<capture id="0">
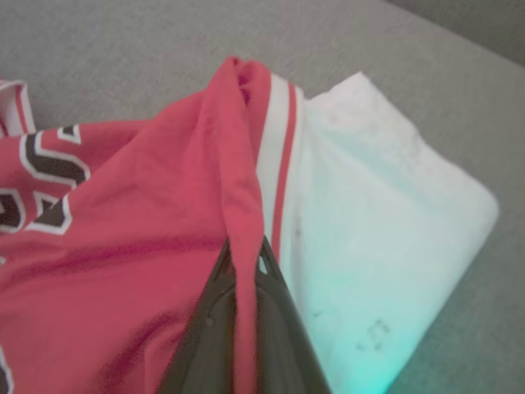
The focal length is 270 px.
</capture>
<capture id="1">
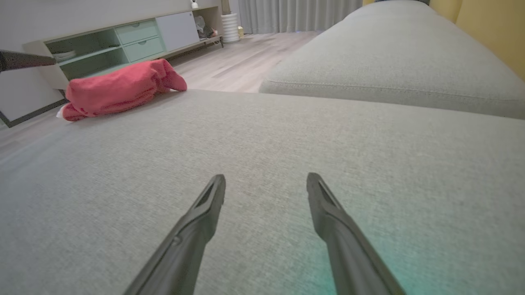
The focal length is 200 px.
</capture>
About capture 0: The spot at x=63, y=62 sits 16.4 cm from the camera.
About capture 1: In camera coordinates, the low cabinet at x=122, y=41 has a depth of 176.6 cm.
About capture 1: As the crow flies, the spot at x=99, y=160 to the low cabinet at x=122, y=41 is 219.0 cm.
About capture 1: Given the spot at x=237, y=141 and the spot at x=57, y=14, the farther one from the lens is the spot at x=57, y=14.
